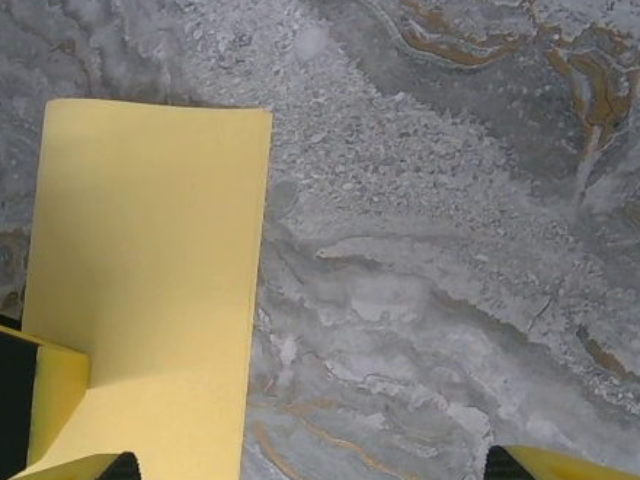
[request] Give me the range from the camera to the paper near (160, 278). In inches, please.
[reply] 8.1
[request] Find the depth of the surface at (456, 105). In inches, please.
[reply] 7.0
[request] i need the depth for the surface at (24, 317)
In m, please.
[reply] 0.225
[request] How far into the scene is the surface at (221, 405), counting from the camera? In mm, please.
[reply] 192
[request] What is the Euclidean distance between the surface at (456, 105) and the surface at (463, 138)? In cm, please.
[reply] 1.1
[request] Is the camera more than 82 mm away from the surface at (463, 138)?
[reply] Yes.
